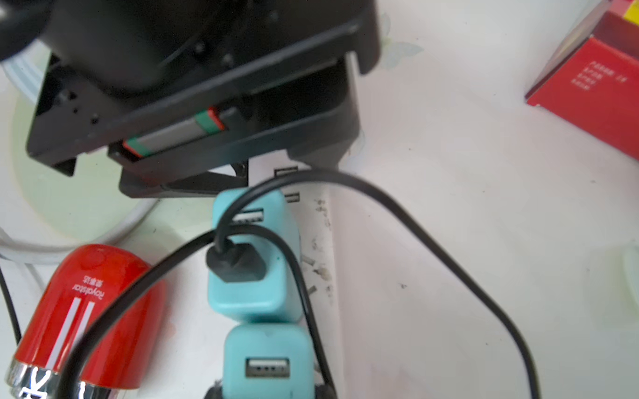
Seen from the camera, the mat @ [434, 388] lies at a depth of 15.7 centimetres.
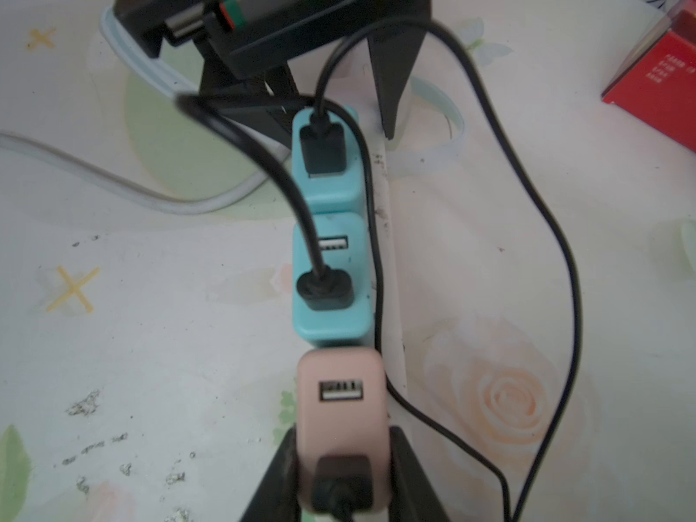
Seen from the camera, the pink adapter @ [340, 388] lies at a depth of 8.1 centimetres.
